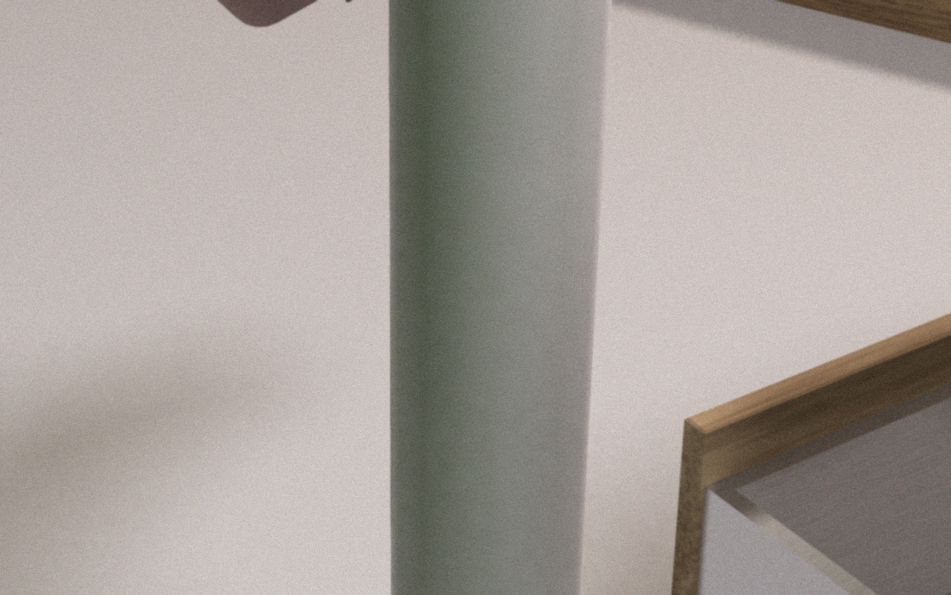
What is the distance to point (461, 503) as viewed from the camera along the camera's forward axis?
1.947ft

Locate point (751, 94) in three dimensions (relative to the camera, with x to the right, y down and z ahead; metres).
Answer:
(0.176, -0.129, 1.441)

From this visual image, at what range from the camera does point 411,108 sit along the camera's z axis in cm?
54.3

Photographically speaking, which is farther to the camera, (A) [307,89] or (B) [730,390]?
(A) [307,89]

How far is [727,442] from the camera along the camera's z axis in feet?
2.775

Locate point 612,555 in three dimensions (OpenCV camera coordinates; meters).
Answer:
(0.062, 0.116, 1.020)

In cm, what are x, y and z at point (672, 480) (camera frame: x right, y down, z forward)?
(9.3, 8.6, 107.2)

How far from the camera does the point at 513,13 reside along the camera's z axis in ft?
1.700

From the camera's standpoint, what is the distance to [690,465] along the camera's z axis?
33.44 inches

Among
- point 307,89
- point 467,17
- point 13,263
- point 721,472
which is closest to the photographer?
point 467,17

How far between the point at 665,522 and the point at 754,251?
0.266 m

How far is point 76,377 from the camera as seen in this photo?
1.141 metres

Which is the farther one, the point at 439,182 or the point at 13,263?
the point at 13,263

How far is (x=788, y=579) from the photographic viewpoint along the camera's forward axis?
822 mm

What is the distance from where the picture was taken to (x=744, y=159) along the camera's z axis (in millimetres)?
1362

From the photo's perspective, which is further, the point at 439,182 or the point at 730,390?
the point at 730,390

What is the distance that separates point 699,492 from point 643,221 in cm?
45.9

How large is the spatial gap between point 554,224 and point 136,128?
86.8 centimetres

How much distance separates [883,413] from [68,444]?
40.8 centimetres

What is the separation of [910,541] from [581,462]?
0.363 metres

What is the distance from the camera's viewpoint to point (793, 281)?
1.236 metres

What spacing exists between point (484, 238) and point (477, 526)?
0.088m

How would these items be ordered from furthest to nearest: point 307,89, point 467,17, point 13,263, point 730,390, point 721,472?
point 307,89
point 13,263
point 730,390
point 721,472
point 467,17
